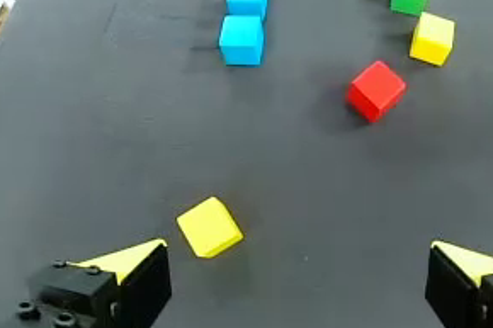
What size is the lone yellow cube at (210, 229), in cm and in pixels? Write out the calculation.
Physical size ~ 3.5 cm
Opposite edges: (196, 206), (223, 252)
Size in the image = sqrt((223 - 196)**2 + (252 - 206)**2) = 53 px
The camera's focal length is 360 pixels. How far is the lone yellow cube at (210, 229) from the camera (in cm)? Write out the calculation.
Distance = focal length * physical size / size in the image = 360 * 3.5 / 53 = 23.8 cm
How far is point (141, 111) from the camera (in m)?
0.285
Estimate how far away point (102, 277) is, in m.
0.071
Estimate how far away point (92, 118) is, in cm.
28.3
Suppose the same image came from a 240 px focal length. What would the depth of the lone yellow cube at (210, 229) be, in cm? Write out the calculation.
Distance = focal length * physical size / size in the image = 240 * 3.5 / 53 = 15.8 cm
